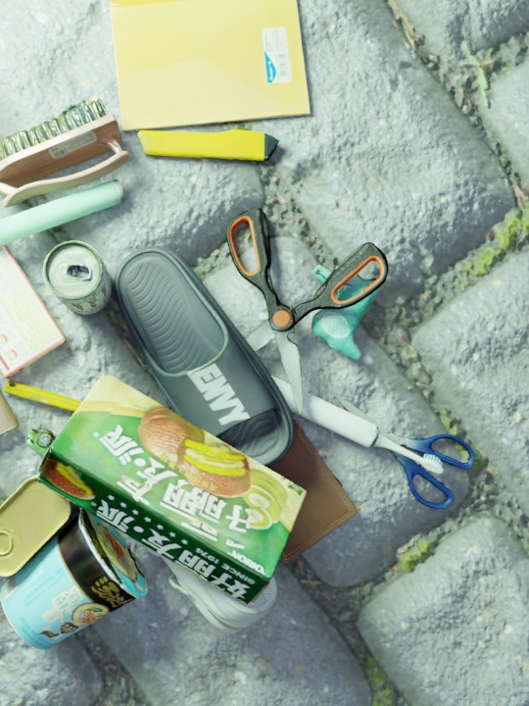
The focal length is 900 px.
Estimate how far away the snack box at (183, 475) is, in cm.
86.8
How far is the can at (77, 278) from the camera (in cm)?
89.4
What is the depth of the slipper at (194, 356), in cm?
91.1
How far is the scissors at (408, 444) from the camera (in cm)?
97.3
